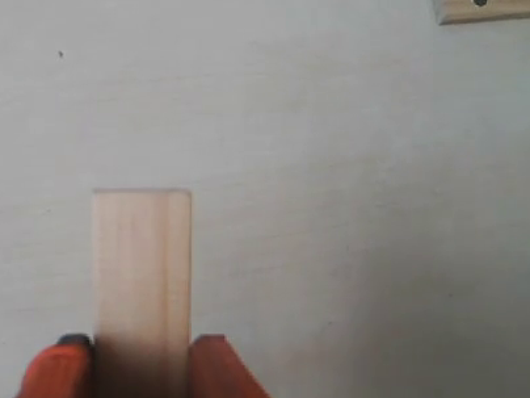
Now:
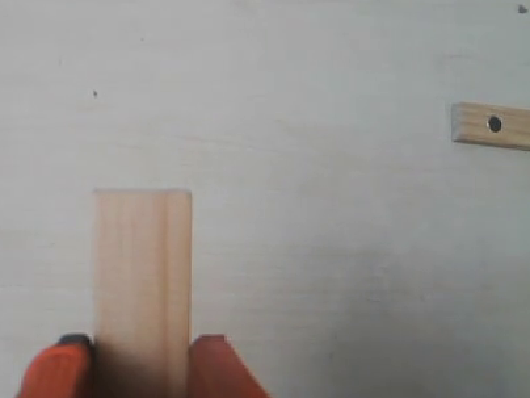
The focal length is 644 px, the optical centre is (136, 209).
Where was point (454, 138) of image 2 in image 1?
[440, 21]
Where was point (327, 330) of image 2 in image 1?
[339, 242]
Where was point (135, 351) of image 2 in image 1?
moved
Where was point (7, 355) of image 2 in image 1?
[24, 326]
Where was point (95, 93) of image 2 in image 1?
[60, 53]
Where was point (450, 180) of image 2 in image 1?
[443, 66]
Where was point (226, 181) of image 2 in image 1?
[209, 115]
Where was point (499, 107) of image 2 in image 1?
out of view
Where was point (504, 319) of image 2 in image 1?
[522, 197]
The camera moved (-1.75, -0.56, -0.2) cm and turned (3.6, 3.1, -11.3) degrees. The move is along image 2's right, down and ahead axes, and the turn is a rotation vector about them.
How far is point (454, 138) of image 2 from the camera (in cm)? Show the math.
In image 1: (440, 21)
Lens distortion: small
Corrected for the turn = (440, 21) rotated by (-3.6, -3.1, 11.3) degrees = (421, 125)
Parallax in x = 421 − 454 = -33 px
Pixels from centre = 421 − 136 = 285 px
Depth = (focal length × move right − pixels from centre × move ahead) ÷ parallax = (644 × (-1.75) − 285 × (-0.2)) ÷ (-33) = (-1127 − (-57)) ÷ (-33) = -1070 ÷ (-33) = 32.4 cm
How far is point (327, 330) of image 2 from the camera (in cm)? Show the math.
In image 1: (339, 242)
Lens distortion: small
Corrected for the turn = (339, 242) rotated by (-3.6, -3.1, 11.3) degrees = (289, 317)
Parallax in x = 289 − 327 = -38 px
Pixels from centre = 289 − 136 = 153 px
Depth = (focal length × move right − pixels from centre × move ahead) ÷ parallax = (644 × (-1.75) − 153 × (-0.2)) ÷ (-38) = (-1127 − (-30.6)) ÷ (-38) = -1096.4 ÷ (-38) = 28.9 cm
